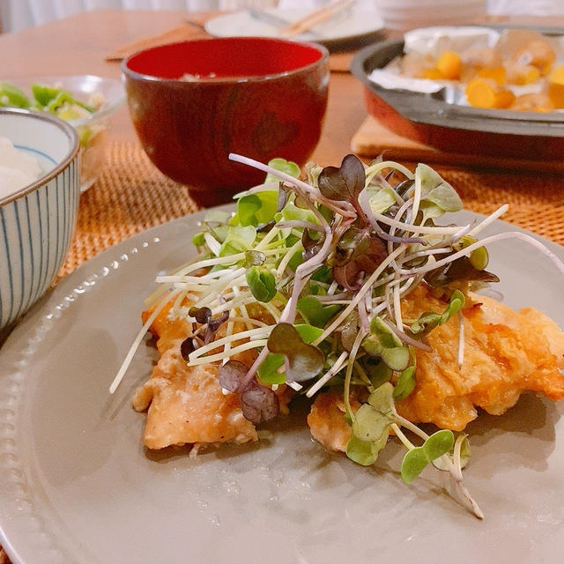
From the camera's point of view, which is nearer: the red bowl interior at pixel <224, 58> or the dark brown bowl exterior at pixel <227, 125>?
Of the red bowl interior at pixel <224, 58> and the dark brown bowl exterior at pixel <227, 125>, the one in front from the camera's view is the dark brown bowl exterior.
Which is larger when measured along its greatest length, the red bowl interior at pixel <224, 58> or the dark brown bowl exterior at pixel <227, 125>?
Out of the red bowl interior at pixel <224, 58> and the dark brown bowl exterior at pixel <227, 125>, the one that is bigger in person is the red bowl interior.
